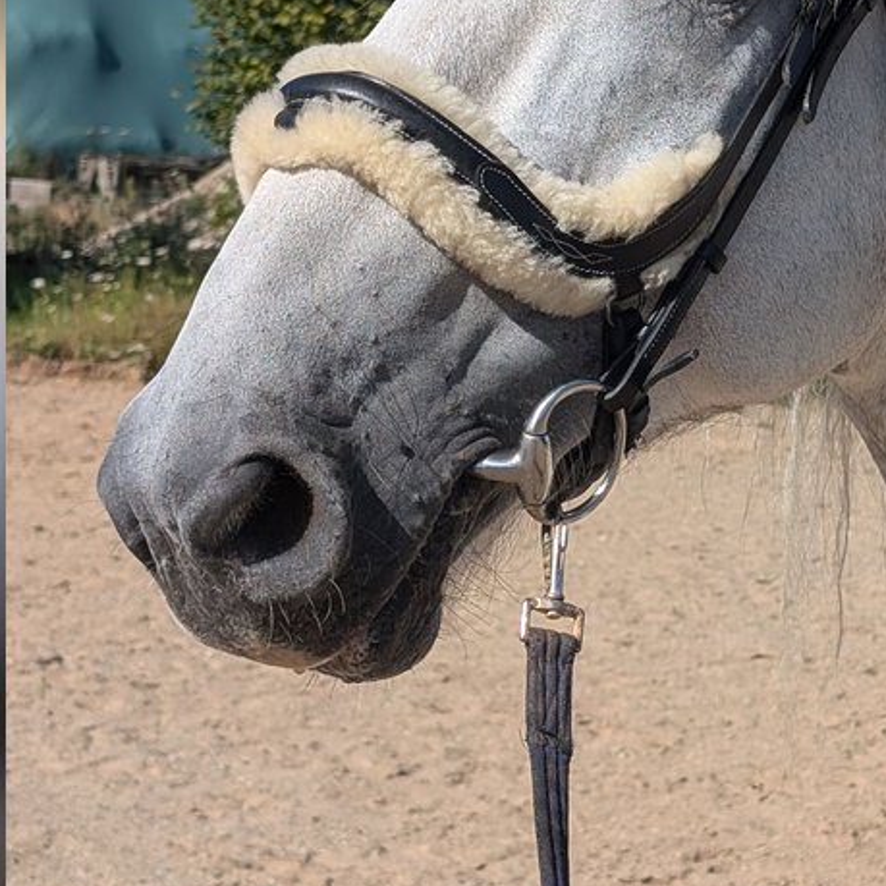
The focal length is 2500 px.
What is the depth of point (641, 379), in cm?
136.5
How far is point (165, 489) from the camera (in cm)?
125.5
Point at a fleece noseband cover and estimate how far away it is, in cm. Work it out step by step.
Location: (454, 192)
Edge pixels: (242, 109), (678, 257)
Size in the image = √((678 - 242)² + (257 - 109)²) = 460 px
Real size ≈ 24.0 cm
Depth = focal length × real size / size in the image = 2500 × 24.0 / 460 = 130.4 cm
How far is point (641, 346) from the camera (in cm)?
135.8
